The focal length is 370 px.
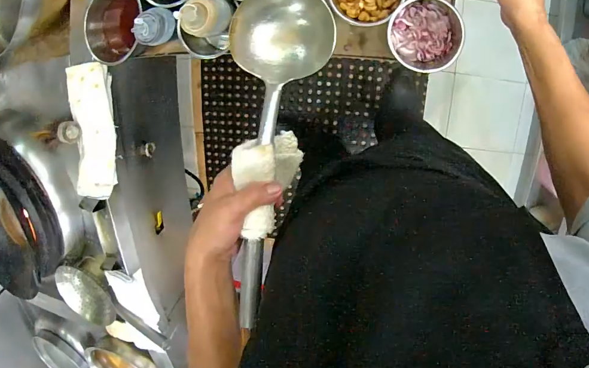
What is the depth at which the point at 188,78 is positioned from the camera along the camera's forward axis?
1558mm

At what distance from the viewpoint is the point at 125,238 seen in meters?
0.897

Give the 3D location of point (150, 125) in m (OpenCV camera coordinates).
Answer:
(-0.414, -0.159, 0.983)

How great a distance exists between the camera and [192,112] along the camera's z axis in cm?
160.2

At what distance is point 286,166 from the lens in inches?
17.82

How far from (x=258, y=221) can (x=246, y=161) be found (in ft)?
0.215

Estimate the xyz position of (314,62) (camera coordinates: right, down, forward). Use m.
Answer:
(0.021, -0.150, 0.443)

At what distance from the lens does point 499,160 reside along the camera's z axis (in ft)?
4.605

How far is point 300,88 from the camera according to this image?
143.8cm

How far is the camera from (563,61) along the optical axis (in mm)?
324

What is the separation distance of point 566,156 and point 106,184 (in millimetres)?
892

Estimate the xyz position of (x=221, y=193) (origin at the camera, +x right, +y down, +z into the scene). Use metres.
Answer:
(-0.084, 0.010, 0.416)

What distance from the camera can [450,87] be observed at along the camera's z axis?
4.355ft

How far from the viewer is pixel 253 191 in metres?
0.395
